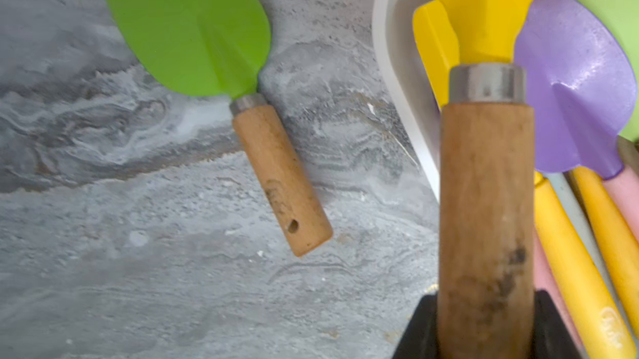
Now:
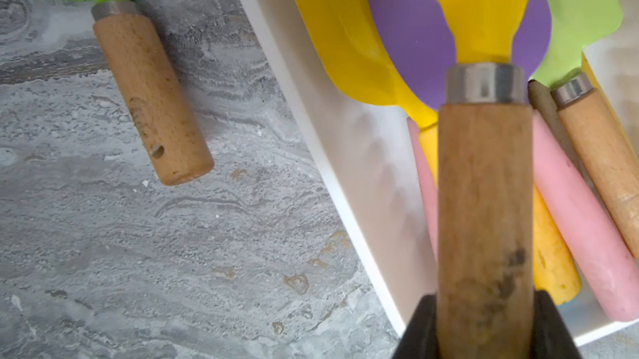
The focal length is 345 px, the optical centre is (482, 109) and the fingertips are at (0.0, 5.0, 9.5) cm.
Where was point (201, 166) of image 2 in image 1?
[327, 235]
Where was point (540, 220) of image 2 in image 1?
[636, 263]
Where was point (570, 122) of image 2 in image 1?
out of view
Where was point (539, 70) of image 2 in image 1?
[625, 129]
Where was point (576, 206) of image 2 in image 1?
out of view
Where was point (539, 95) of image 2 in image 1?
[623, 147]
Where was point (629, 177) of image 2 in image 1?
out of view
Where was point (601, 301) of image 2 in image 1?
out of view
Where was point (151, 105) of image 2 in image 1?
[285, 185]
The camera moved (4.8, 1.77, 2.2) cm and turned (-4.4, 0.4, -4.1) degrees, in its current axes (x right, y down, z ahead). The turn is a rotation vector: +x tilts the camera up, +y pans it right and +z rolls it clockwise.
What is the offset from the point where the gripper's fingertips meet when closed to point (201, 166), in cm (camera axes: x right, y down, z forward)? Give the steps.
In image 1: (327, 235)
Lens distortion: small
Without the rotation = (327, 235) rotated by (4.4, -0.4, 4.1) degrees = (320, 195)
Shift in x = 320 - 201 = 119 px
Pixels from centre = 320 - 482 = -162 px
Depth = (focal length × move right - pixels from centre × move ahead) / shift = (345 × 4.8 - (-162) × 2.2) / 119 = (1656 - (-356.4)) / 119 = 2012.4 / 119 = 16.9 cm
Right of the camera ≈ -13.8 cm
Down from the camera ≈ 2.6 cm
Offset = (right, down, depth) - fingertips = (-13.8, 2.6, 16.9) - (0.0, 5.0, 9.5) = (-13.8, -2.4, 7.4) cm
Would the fingertips close on that exact spot? no
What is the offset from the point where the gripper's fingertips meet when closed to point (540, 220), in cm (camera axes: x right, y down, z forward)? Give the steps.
In image 1: (636, 263)
Lens distortion: small
Without the rotation = (636, 263) rotated by (4.4, -0.4, 4.1) degrees = (618, 242)
Shift in x = 618 - 540 = 78 px
Pixels from centre = 618 - 482 = 136 px
Depth = (focal length × move right - pixels from centre × move ahead) / shift = (345 × 4.8 - 136 × 2.2) / 78 = (1656 - 299.2) / 78 = 1356.8 / 78 = 17.4 cm
Right of the camera ≈ 2.9 cm
Down from the camera ≈ 5.2 cm
Offset = (right, down, depth) - fingertips = (2.9, 5.2, 17.4) - (0.0, 5.0, 9.5) = (2.9, 0.2, 7.9) cm
Would the fingertips close on that exact spot? no
